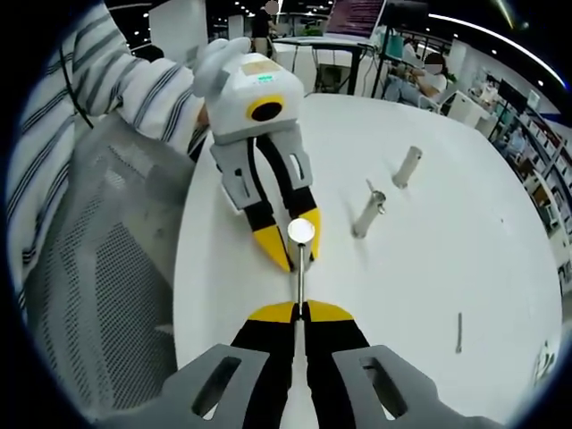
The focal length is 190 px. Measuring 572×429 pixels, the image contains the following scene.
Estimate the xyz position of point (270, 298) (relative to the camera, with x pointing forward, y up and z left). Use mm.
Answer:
(162, -73, 23)

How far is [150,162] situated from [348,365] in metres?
0.28

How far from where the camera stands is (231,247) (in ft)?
0.62

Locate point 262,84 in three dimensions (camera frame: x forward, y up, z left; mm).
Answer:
(93, 81, 20)

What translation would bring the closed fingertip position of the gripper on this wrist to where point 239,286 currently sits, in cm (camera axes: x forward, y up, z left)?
(4.1, -0.3, 5.7)

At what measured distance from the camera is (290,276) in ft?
0.57

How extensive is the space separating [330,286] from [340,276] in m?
0.01

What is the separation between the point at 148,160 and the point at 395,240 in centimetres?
32.2

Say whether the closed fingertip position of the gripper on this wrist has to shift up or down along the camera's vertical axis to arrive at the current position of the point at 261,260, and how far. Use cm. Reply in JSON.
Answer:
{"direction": "up", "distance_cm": 2.0}

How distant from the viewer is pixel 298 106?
0.408ft

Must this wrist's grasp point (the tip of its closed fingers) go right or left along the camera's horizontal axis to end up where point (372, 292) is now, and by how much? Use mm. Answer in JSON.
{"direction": "right", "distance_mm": 71}

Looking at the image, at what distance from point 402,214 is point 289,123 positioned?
179 millimetres

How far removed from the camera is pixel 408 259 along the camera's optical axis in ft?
0.60

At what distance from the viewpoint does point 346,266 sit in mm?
181

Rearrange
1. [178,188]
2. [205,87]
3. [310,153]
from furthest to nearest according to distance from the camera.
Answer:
[310,153] > [178,188] > [205,87]

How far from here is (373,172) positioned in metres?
0.26

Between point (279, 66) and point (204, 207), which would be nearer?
point (279, 66)

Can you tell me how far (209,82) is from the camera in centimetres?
9.3

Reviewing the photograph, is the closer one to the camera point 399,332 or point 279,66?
point 279,66

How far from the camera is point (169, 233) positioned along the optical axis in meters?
0.20

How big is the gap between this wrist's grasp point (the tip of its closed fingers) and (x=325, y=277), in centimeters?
5.5

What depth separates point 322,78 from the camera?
1729 mm

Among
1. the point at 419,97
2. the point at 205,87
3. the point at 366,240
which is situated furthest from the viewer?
the point at 419,97

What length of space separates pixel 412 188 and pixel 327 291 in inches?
8.11

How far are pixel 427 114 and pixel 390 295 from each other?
0.66 metres

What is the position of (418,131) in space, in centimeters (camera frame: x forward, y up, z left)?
(37.0, 22.0, -31.3)

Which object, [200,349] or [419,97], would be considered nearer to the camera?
[200,349]
